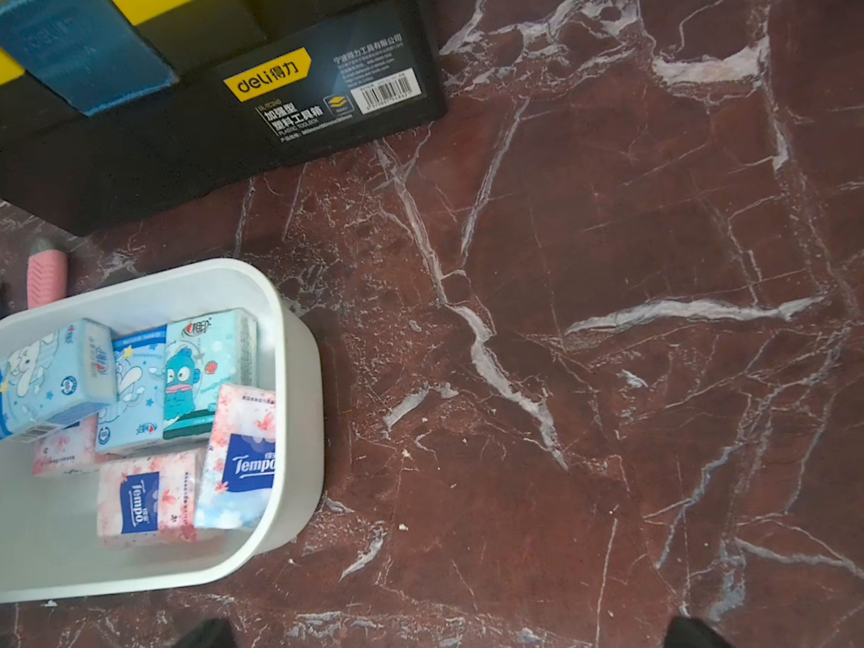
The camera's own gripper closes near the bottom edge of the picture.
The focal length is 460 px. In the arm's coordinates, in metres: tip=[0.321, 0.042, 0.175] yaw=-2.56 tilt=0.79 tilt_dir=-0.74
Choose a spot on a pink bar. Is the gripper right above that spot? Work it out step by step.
Pink bar: pixel (47, 282)
Spot straight below the gripper: (522, 574)
Error right in the image ≈ -0.373 m
Error up in the image ≈ 0.200 m
Image right, in the arm's axes = (cos(yaw), sin(yaw)) = (cos(-2.56), sin(-2.56)) = (-0.836, -0.549)
Image up, in the arm's axes = (-sin(yaw), cos(yaw)) = (0.549, -0.836)
Move = error right × image right + error up × image up = -0.373 × (-0.836, -0.549) + 0.200 × (0.549, -0.836) = (0.422, 0.038) m
New position = tip + move = (0.321, 0.042) + (0.422, 0.038) = (0.743, 0.080) m
Distance to move = √(0.422² + 0.038²) = 0.424 m
Lined up (within 0.02 m)? 0.424 ≥ 0.02, so no
